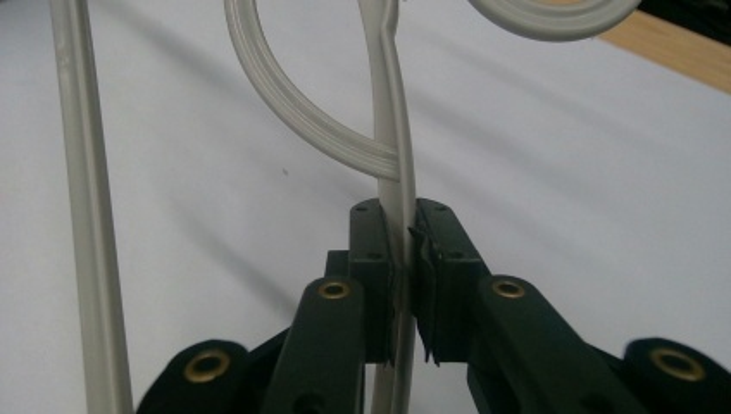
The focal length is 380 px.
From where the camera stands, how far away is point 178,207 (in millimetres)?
182

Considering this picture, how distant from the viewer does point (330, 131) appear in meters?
0.092

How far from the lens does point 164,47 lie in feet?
0.795

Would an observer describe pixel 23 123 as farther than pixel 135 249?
Yes

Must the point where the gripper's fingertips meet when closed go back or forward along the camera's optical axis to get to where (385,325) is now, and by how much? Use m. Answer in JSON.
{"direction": "back", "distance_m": 0.032}

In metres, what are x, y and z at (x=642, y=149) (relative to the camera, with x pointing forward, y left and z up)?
(0.215, -0.161, 0.034)

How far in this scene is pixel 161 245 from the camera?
0.171 meters

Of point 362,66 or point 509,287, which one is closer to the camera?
point 509,287

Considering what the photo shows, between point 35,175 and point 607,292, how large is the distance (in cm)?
28.4

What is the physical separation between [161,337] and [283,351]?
12.0 cm

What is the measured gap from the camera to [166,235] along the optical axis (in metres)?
0.174

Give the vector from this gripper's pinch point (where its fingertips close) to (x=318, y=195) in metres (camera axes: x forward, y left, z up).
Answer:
(0.076, 0.032, 0.014)

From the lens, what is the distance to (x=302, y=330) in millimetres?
62

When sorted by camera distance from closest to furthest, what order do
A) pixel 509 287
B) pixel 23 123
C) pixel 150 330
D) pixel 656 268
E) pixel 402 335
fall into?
pixel 509 287 < pixel 402 335 < pixel 150 330 < pixel 656 268 < pixel 23 123

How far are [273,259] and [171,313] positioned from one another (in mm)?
47

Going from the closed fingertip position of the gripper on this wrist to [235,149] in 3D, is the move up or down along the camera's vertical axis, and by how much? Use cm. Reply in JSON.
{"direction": "up", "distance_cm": 4.0}

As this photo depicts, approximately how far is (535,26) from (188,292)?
159mm

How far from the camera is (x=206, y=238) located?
174 millimetres

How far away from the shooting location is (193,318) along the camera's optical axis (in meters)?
0.155

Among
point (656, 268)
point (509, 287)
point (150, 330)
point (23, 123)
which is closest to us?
point (509, 287)

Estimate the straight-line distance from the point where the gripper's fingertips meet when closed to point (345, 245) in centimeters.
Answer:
6.5

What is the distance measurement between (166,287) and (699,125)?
30.8 cm

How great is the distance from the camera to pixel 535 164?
20.5 centimetres

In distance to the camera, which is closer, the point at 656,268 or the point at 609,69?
the point at 656,268

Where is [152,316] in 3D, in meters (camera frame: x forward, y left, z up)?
(0.155, 0.088, -0.045)

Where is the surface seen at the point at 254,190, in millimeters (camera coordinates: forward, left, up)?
(188, 55, 9)
